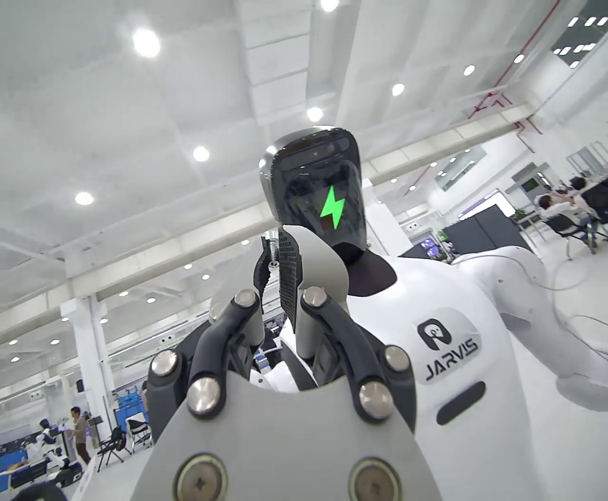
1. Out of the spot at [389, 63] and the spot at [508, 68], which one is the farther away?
The spot at [508, 68].
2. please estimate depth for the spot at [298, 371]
Somewhere near 0.30 meters.
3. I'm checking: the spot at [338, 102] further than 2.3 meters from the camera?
yes
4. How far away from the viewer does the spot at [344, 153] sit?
Maybe 0.34 meters.
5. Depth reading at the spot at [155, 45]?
2.36 meters.
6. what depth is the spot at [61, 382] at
Approximately 5.43 meters.
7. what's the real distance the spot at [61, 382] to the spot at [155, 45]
They're about 7.78 meters apart.
